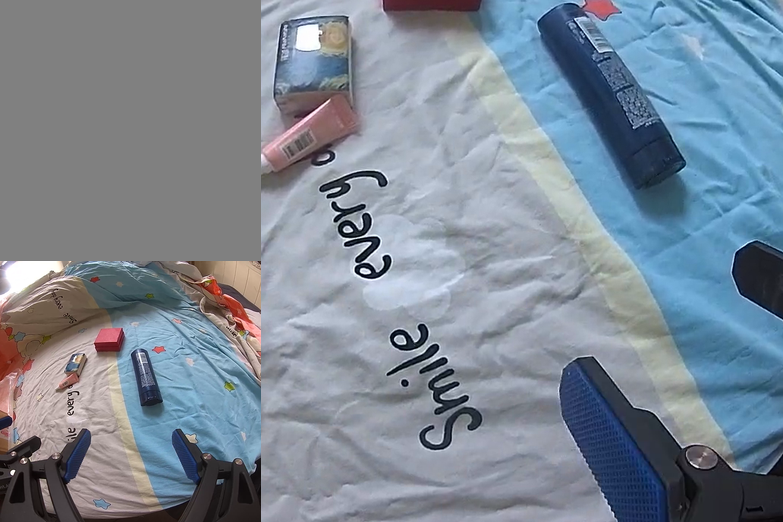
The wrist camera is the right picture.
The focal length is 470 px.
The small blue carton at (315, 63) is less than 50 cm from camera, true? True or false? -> True.
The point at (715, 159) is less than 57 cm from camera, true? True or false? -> True.
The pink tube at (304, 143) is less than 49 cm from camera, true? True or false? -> True.
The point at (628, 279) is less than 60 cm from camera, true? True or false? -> True.
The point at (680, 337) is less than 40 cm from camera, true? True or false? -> True.
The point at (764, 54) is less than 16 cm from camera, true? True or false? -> False.
